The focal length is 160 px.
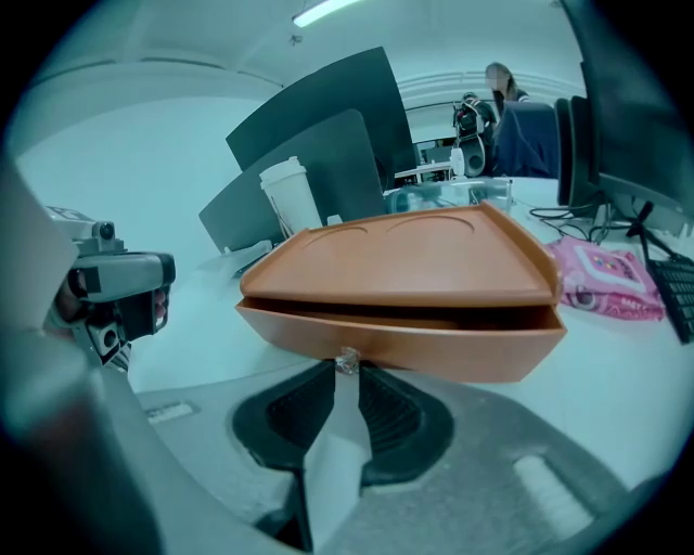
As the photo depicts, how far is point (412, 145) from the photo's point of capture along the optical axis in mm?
363

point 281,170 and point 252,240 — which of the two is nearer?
point 281,170

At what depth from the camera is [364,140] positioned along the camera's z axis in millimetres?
252

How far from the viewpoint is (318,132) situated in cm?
26.5

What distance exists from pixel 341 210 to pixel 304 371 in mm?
346

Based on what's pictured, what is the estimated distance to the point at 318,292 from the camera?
0.119 meters

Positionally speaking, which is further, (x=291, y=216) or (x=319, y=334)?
(x=291, y=216)

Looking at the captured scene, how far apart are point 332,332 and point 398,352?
0.156 ft

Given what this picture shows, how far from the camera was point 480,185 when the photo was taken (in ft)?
0.709

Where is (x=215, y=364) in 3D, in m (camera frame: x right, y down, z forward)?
(-0.193, 0.128, 0.179)

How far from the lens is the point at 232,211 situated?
48.7 cm

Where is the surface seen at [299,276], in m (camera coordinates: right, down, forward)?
(-0.042, 0.001, 0.138)

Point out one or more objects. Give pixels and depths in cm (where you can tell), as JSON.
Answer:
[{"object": "small clear knob", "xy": [345, 361]}, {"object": "lid", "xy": [401, 260], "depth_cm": 11.8}]

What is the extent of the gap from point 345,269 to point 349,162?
0.272m

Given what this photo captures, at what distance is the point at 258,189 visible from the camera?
1.304ft

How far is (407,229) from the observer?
0.147 metres

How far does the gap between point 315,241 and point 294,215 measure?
0.115 m

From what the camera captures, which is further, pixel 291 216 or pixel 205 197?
pixel 205 197
